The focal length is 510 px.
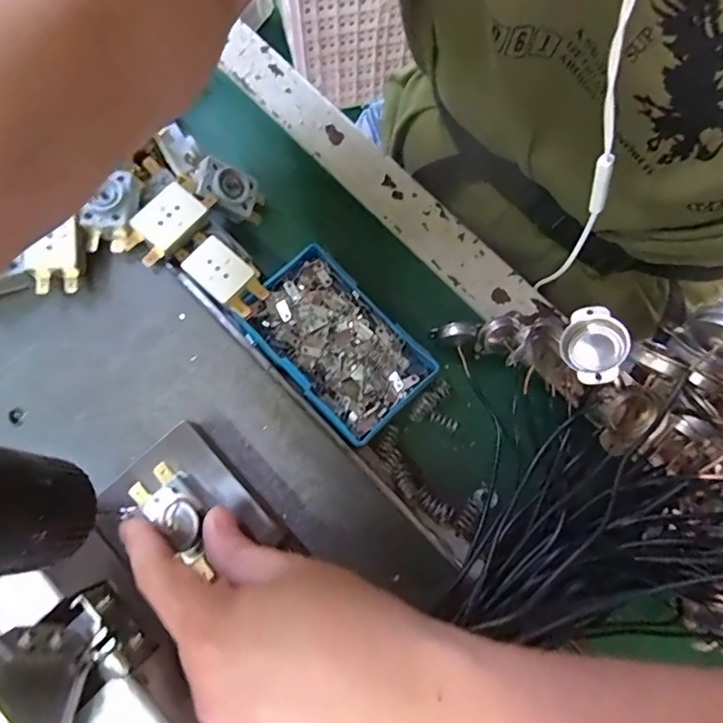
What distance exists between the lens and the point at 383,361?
321 millimetres

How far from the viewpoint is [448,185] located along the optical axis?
0.367 metres

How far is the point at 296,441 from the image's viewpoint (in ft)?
0.950

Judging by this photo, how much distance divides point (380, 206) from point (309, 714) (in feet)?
0.962

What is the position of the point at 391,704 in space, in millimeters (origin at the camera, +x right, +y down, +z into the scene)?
(10, 109, 162)

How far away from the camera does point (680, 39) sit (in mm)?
193

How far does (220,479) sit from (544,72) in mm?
266

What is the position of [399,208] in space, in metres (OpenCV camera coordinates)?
(0.026, -0.107, 0.355)

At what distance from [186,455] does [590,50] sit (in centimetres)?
27.5

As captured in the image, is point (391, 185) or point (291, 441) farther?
point (391, 185)

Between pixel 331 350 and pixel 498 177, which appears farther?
pixel 498 177

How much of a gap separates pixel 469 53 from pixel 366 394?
0.201m

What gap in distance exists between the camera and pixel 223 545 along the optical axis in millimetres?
231

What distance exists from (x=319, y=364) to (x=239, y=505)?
0.101 meters

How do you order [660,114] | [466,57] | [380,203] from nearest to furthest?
[660,114]
[466,57]
[380,203]

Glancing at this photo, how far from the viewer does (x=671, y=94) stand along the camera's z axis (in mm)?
207

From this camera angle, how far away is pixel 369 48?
102.1cm

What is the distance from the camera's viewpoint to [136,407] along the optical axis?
29.2 cm

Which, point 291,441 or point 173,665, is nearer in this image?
point 173,665

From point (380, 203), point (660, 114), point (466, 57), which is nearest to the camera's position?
point (660, 114)

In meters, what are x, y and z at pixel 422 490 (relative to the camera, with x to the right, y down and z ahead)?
(0.036, 0.077, 0.305)

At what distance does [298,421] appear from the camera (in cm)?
29.2

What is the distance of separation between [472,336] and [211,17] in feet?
0.707
